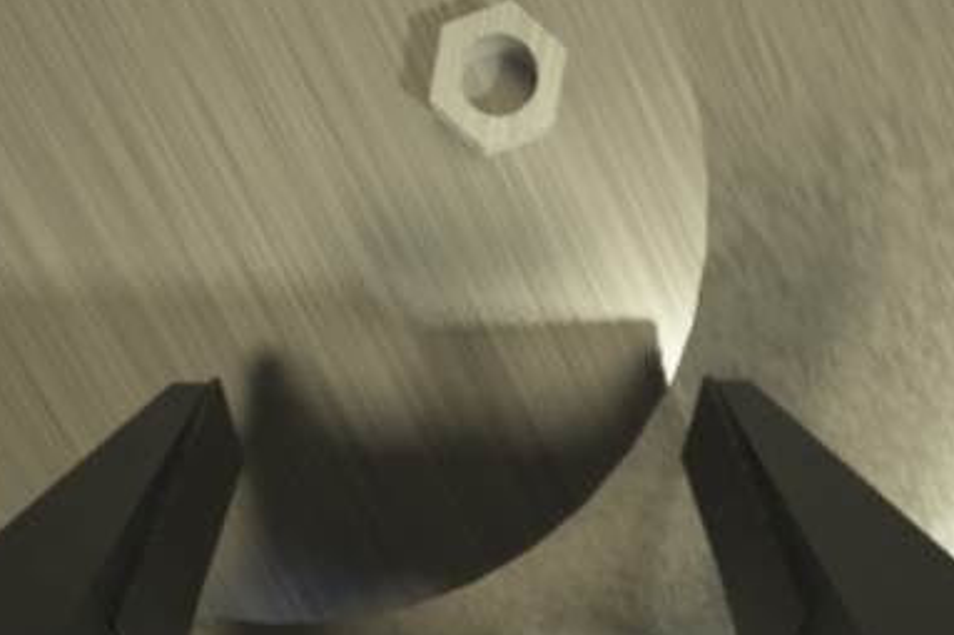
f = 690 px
Prompt: Give the along-axis distance from the fingertip plane to the plate at pixel (414,334). Measure in centimetres.
Response: 1.4 centimetres

Prompt: Compute the distance between the fingertips and the nut at pixel (509,41). Measure in centimetres.
Response: 5.0 centimetres

Prompt: How far forward along the gripper's axis does the spot at (823,252) sit relative to the gripper's fingertips? Measure in centimetres.
Response: 1.6 centimetres

Prompt: Need to know: does aligning with the spot at (312,290) require a leftward move of the jaws?
Response: yes

Prompt: Forward distance along the tool axis, fingertips to the spot at (855,140)? Measure in centimetres.
Response: 2.2 centimetres

Prompt: how much further does the gripper need to advance to be level with the spot at (312,290)
Measure in centimetres.
Response: 1.7 centimetres

